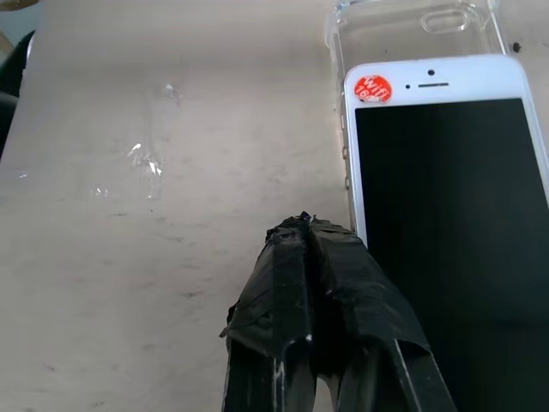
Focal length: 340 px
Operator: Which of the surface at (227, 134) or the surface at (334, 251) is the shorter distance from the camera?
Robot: The surface at (334, 251)
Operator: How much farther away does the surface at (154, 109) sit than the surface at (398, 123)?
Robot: 2 cm
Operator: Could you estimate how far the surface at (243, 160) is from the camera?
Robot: 12 cm
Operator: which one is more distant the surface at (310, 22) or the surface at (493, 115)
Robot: The surface at (310, 22)
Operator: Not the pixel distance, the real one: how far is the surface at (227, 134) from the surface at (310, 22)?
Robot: 6 cm
